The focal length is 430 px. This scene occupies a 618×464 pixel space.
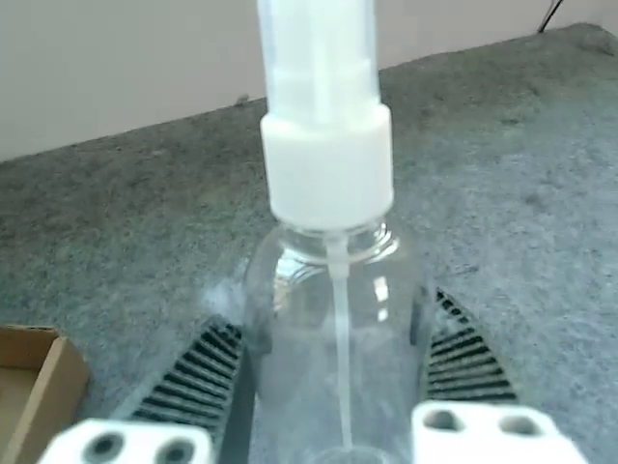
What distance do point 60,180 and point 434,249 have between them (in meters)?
0.282

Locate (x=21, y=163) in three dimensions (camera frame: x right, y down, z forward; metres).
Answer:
(-0.226, -0.053, 0.345)

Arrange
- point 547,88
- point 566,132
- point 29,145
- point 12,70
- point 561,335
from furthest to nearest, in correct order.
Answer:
point 547,88, point 566,132, point 29,145, point 12,70, point 561,335

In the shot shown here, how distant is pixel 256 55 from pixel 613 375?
34.8 cm

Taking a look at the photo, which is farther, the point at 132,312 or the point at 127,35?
the point at 127,35

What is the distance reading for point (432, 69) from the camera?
45.5 cm

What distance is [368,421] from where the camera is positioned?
3.72 inches

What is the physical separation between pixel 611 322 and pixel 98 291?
12.54 inches

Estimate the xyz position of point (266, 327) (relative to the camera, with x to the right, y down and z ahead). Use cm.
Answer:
(-0.8, 1.9, 8.7)

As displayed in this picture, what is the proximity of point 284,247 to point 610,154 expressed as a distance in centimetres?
40.1

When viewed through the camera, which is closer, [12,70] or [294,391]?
[294,391]

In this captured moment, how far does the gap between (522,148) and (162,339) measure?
0.325 m

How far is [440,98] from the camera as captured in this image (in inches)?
16.59

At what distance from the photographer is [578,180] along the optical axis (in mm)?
352

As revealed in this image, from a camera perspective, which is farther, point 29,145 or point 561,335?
point 29,145

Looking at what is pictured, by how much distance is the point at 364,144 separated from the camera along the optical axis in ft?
0.226

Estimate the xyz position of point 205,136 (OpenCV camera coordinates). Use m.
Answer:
(-0.088, -0.081, 0.372)

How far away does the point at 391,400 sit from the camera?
0.298 ft

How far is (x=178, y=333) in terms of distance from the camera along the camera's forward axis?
256 millimetres

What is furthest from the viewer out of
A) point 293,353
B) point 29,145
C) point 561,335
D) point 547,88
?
point 547,88

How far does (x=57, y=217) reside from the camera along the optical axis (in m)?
0.311

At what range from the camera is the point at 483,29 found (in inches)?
18.95

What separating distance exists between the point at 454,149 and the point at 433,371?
1.052 feet
